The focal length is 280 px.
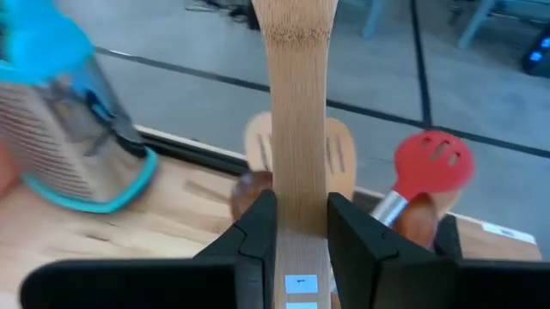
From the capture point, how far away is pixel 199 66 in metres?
2.223

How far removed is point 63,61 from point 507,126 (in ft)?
8.336

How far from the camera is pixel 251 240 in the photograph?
0.067 m

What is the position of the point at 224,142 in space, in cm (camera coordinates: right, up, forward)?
(-30.3, 7.6, 167.8)

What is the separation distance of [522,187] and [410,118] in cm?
74.8

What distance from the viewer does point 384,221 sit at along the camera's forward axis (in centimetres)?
25.4

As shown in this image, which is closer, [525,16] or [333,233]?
[333,233]

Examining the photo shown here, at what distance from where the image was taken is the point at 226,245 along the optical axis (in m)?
0.065

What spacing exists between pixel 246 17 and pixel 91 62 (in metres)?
2.959

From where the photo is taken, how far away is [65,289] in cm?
3.5

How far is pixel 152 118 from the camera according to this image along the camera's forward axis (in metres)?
1.779

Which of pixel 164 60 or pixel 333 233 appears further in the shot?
pixel 164 60

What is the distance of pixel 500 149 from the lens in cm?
181.4

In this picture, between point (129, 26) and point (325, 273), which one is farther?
point (129, 26)

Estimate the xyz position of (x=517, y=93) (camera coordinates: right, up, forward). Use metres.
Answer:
(1.995, 0.508, 2.289)

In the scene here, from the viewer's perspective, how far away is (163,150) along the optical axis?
433 millimetres

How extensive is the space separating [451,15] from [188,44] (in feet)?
10.101

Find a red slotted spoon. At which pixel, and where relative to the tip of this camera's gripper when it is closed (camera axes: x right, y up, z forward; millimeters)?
[433,163], offset (140, 11, 156)
